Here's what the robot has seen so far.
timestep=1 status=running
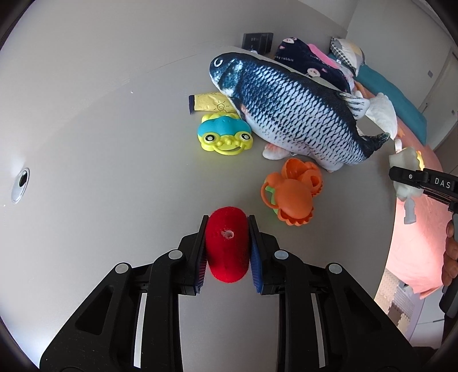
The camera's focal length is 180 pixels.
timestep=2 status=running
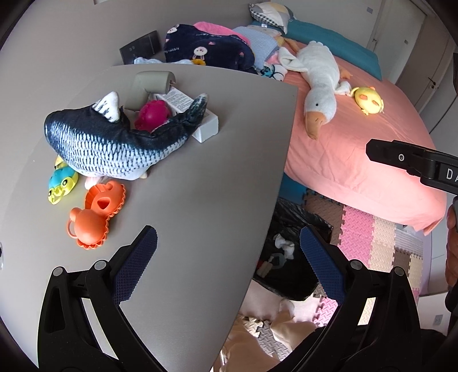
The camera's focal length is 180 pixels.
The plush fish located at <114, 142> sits twelve centimetres from the camera.
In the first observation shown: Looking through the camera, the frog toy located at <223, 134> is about sixteen centimetres away.
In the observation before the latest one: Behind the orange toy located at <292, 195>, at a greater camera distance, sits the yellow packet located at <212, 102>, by seven centimetres.
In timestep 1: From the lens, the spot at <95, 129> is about nineteen centimetres away.
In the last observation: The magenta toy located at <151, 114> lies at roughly seventeen centimetres from the camera.
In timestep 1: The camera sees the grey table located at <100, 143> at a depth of eighteen centimetres.
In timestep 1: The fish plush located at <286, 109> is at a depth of fourteen centimetres.
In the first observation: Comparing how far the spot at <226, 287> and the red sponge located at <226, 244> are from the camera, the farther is the spot at <226, 287>.
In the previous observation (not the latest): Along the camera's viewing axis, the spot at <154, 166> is seventeen centimetres out.
